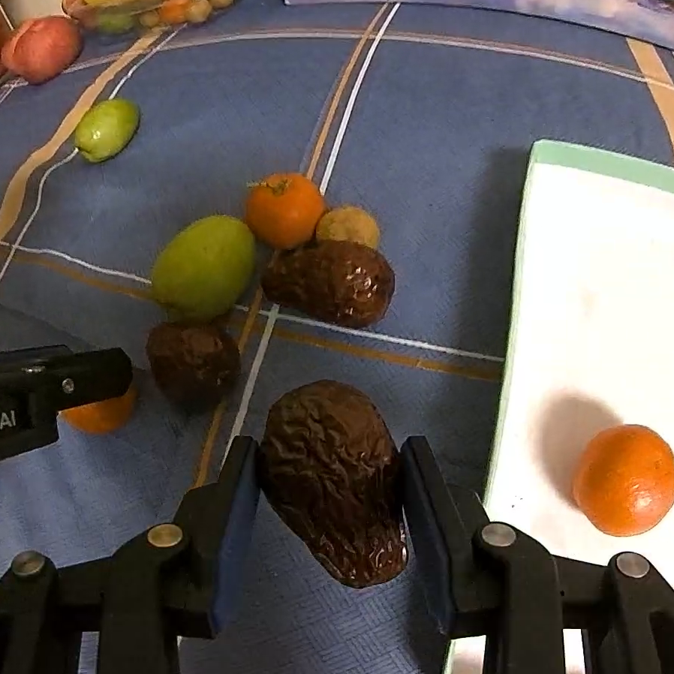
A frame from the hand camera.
Operator: Trimming the picture strip by strip from its bottom, does the large green fruit at (204, 271) survive longer than the dark brown fruit at (329, 460)?
Robot: Yes
Operator: Is the list [the tangerine at (625, 480), the dark brown fruit at (329, 460)] already sorted by image x from smallest to largest, with x growing rightward?
Robot: No
Operator: To keep a napkin apart from the large green fruit at (204, 271), which side of the photo, left or right, should it be placed on?
Robot: Right
Operator: Listing the dark brown fruit at (329, 460) and the tangerine at (625, 480) by position from left to right, someone accidentally reversed the order. Which ended up first, the tangerine at (625, 480) or the dark brown fruit at (329, 460)?
Robot: The tangerine
Operator: Suppose the image is rotated 180 degrees. Which of the tangerine at (625, 480) or the large green fruit at (204, 271) would end up nearer the top edge?
Robot: The tangerine
